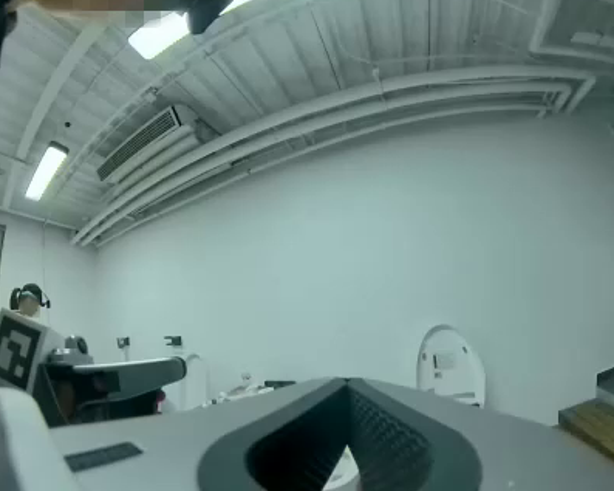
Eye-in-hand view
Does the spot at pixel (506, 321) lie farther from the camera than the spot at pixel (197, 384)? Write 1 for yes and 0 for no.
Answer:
0
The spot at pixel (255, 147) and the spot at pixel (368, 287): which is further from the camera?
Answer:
That's the spot at pixel (255, 147).
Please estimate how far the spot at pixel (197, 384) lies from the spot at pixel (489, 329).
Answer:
They're about 2.18 metres apart.
